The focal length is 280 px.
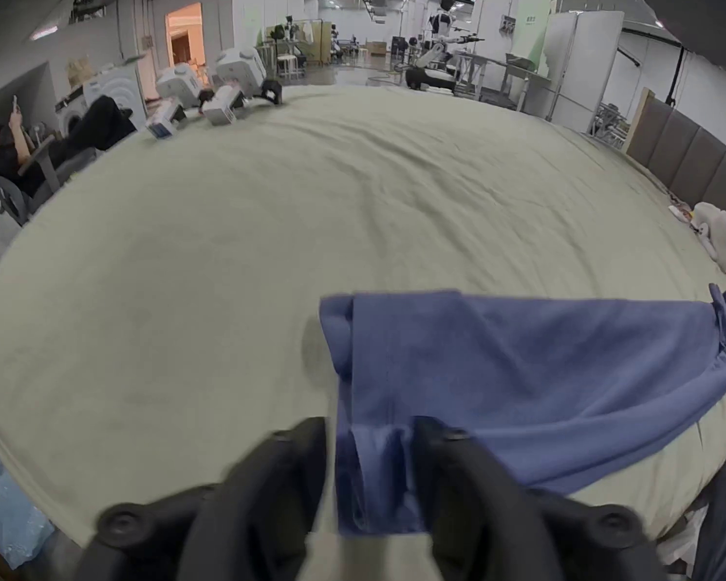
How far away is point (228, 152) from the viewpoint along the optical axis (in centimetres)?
37.9

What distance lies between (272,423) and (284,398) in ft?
0.055

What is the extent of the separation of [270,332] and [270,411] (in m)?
0.053

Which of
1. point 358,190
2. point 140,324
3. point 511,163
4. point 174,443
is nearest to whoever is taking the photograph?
point 174,443

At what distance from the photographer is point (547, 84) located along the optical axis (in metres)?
2.352

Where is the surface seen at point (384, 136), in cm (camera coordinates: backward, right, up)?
(-43.0, 3.6, 26.6)

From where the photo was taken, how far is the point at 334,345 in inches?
6.06

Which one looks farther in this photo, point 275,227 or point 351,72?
point 351,72

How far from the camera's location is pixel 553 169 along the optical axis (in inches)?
17.00

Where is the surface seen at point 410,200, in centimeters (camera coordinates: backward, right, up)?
(-28.6, 5.1, 9.8)

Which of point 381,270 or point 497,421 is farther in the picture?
point 381,270

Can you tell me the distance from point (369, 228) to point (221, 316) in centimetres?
14.7

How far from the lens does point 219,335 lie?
16.9 cm

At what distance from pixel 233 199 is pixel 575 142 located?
102.0 cm

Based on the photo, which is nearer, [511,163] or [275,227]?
[275,227]

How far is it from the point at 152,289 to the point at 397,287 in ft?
0.670

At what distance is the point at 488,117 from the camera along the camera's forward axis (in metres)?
0.649

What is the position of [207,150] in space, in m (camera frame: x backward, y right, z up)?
(-0.395, -0.271, 0.246)

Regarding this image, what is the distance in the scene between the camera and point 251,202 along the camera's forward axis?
271 millimetres

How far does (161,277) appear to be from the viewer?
20.0 centimetres

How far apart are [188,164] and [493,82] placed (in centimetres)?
535.7

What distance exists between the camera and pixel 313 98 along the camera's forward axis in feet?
2.133

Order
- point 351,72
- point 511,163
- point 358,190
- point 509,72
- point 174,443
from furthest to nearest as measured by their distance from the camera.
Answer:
point 351,72 → point 509,72 → point 511,163 → point 358,190 → point 174,443
